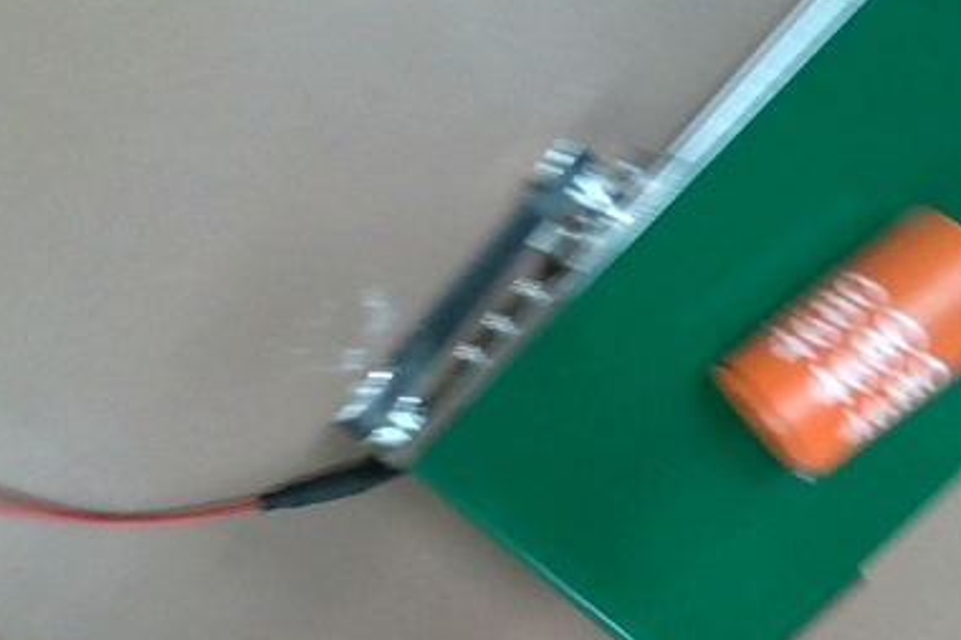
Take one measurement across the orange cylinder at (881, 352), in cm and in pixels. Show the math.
True size ≈ 4.8 cm
Edges: (825, 280), (921, 404)
Size in the image = √((921 − 825)² + (404 − 280)²) = 157 px
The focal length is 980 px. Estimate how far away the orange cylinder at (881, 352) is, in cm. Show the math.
Depth = focal length × true size / size in the image = 980 × 4.8 / 157 = 30.0 cm
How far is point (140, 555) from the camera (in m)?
0.408
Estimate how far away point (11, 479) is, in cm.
39.5
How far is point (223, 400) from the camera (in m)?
0.390
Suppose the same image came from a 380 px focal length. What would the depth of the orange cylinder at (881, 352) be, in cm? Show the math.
Depth = focal length × true size / size in the image = 380 × 4.8 / 157 = 11.6 cm
